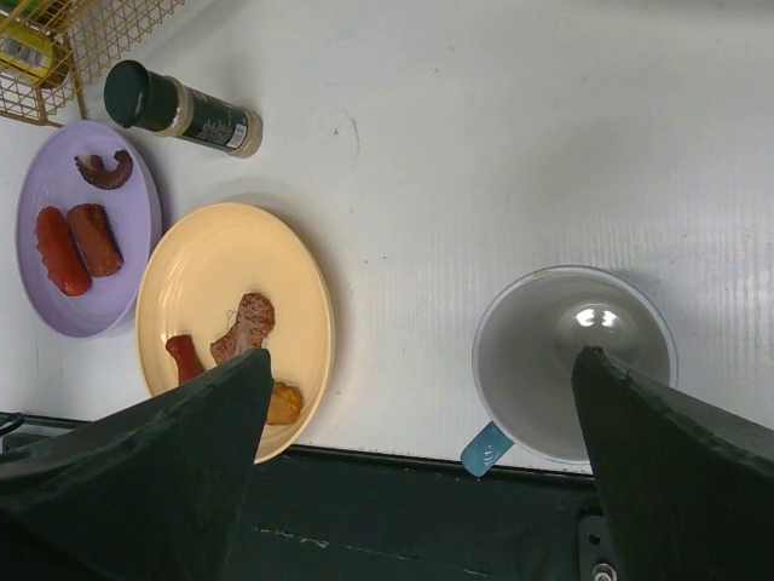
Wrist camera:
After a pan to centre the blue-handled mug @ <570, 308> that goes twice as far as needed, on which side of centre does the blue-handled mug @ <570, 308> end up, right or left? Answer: left
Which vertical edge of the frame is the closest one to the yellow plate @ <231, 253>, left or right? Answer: left
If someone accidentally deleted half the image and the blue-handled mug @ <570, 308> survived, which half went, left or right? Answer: left
